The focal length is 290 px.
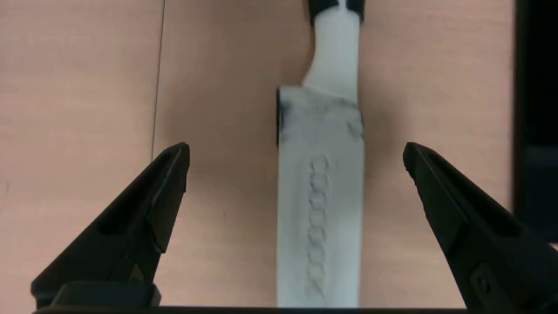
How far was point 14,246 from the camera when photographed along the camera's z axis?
15.9 cm

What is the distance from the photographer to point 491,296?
0.07 m

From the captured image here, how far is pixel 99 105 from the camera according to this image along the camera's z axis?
0.540 feet

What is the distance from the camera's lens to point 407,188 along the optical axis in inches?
6.25

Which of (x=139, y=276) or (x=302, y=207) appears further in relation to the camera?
(x=302, y=207)

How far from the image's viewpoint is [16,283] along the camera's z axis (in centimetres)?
15.7

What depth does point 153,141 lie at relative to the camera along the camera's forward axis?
162mm

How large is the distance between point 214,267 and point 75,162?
0.326 feet

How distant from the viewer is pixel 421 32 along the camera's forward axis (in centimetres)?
16.5

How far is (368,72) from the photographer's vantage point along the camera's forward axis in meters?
0.16

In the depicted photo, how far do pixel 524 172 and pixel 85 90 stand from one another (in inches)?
10.03

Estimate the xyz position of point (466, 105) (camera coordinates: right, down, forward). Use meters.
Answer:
(0.107, -0.029, 0.162)

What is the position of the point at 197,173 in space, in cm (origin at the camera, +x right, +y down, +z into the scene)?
(-4.5, 1.0, 16.1)

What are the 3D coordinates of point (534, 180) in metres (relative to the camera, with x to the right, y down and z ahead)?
(0.143, 0.014, 0.157)

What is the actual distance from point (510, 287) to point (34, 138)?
222 millimetres

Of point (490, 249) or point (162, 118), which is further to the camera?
point (162, 118)

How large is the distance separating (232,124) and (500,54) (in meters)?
0.16

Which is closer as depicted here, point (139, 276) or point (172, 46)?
point (139, 276)

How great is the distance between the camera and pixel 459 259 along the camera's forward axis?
87 mm

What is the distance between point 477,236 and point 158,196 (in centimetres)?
9.4

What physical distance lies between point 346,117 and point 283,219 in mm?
62
